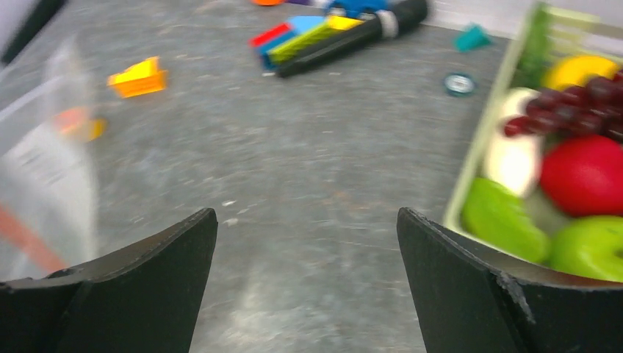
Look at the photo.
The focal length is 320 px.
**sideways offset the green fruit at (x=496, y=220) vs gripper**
right by 17.5 cm

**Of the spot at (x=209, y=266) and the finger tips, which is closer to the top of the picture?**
the finger tips

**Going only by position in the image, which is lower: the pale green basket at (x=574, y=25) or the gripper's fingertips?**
the gripper's fingertips

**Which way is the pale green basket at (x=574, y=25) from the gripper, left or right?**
right

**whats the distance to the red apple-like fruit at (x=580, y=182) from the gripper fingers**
around 27.4 cm

